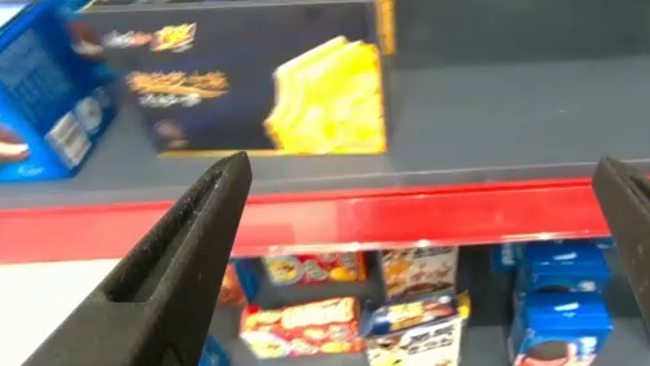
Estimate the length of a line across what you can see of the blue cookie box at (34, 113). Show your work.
Physical size ≈ 10.9 cm
Edge pixels: (30, 4), (37, 178)
Size in the image = √((37 - 30)² + (178 - 4)²) = 174 px
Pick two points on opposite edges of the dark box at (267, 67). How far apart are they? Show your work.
Physical size ≈ 15.4 cm
Edge pixels: (119, 72), (381, 64)
Size in the image = √((381 - 119)² + (72 - 64)²) = 262 px
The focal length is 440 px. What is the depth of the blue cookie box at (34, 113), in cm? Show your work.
Depth = focal length × physical size / size in the image = 440 × 10.9 / 174 = 27.6 cm
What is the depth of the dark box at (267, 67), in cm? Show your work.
Depth = focal length × physical size / size in the image = 440 × 15.4 / 262 = 25.9 cm
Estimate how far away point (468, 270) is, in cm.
70.3
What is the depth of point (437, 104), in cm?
33.0
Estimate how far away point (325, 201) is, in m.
0.277
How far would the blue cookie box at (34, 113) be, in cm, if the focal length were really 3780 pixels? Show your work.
Depth = focal length × physical size / size in the image = 3780 × 10.9 / 174 = 236.8 cm
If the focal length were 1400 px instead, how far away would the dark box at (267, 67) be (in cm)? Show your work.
Depth = focal length × physical size / size in the image = 1400 × 15.4 / 262 = 82.3 cm
